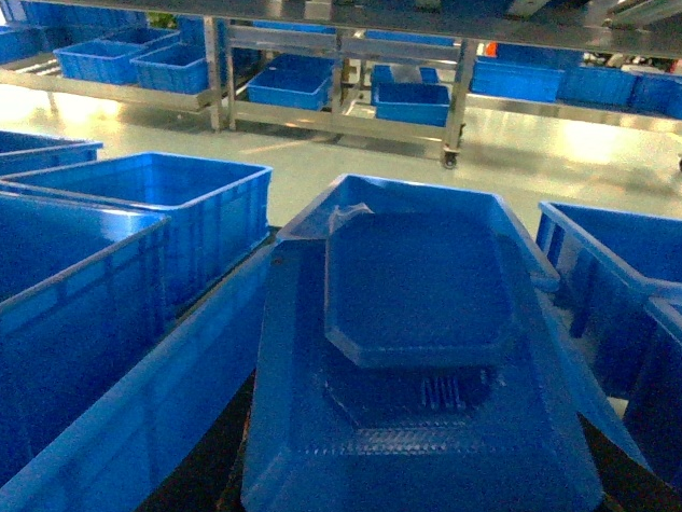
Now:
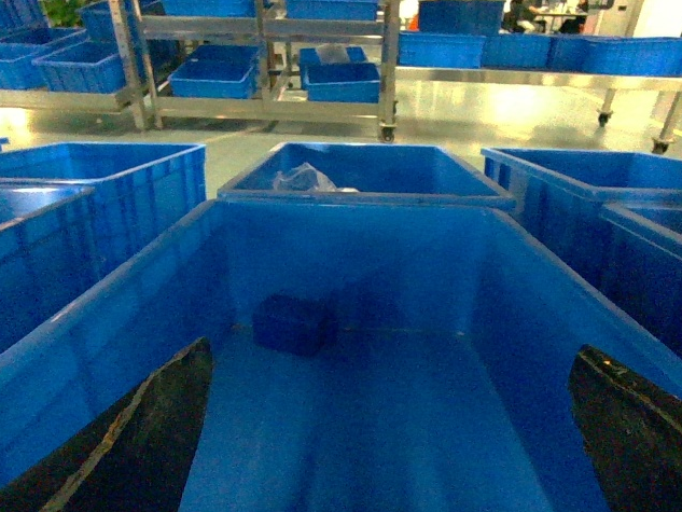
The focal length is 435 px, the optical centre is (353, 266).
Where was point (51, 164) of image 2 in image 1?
[134, 172]
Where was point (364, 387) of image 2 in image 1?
hidden
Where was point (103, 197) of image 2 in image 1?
[177, 222]
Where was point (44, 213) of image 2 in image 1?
[128, 244]
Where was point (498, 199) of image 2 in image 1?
[542, 280]
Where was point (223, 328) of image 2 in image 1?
hidden
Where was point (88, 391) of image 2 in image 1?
[149, 436]
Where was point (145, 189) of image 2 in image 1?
[213, 213]
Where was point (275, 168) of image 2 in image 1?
[333, 202]
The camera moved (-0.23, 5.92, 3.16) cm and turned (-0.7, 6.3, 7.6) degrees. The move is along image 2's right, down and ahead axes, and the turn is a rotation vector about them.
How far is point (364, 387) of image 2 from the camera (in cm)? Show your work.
Match in image 1: hidden, so can't triangulate
Depth ≈ 43.4 cm
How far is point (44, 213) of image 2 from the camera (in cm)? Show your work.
Match in image 1: (128, 244)
Lens distortion: small
Without the rotation = (128, 244) rotated by (0.7, -6.3, -7.6) degrees = (62, 272)
Parallax in y = 272 - 213 = 59 px
Pixels from centre = 272 - 266 = 6 px
Depth = (focal length * move down - pixels from centre * move ahead) / parallax = (435 * 5.92 - 6 * 3.16) / 59 = (2575.2 - 18.96) / 59 = 2556.24 / 59 = 43.3 cm
